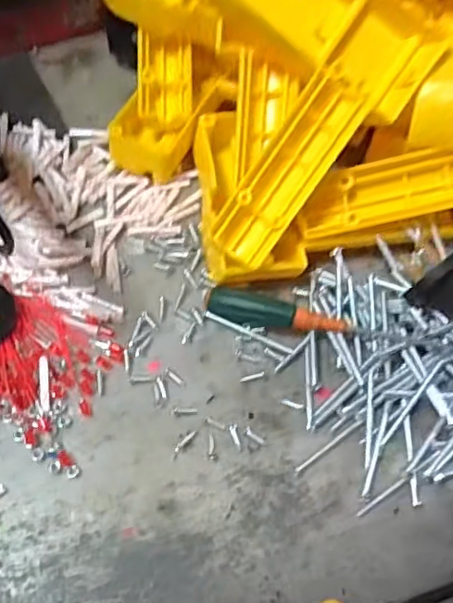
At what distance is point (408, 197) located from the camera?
1.155 ft

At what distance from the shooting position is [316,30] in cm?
34.2

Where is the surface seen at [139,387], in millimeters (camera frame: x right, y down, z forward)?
(-49, 48, 308)

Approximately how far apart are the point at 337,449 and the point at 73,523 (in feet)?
0.472

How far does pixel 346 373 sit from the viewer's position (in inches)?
12.65

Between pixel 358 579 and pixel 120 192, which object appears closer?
pixel 358 579

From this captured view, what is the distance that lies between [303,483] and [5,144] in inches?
11.30

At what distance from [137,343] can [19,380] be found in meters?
0.070

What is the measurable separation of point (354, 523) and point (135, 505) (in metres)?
0.111

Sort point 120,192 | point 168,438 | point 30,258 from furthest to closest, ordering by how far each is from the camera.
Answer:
point 120,192 → point 30,258 → point 168,438

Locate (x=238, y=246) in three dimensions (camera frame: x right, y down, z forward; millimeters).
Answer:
(4, -27, 324)

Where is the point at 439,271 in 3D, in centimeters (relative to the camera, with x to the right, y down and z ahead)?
(10.1, -1.0, 30.9)

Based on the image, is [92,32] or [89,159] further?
[92,32]

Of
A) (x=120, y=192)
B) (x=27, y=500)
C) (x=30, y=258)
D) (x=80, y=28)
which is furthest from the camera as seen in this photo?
(x=80, y=28)

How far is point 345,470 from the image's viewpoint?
0.297 metres

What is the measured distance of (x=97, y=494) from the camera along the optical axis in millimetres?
274

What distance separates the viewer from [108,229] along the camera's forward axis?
361 mm

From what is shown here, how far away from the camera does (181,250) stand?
359 mm

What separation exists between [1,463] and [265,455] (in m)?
0.142

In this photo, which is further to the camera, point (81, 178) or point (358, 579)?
point (81, 178)

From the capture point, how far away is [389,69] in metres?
0.346

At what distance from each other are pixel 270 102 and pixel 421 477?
8.72 inches

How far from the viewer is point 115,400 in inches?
11.92
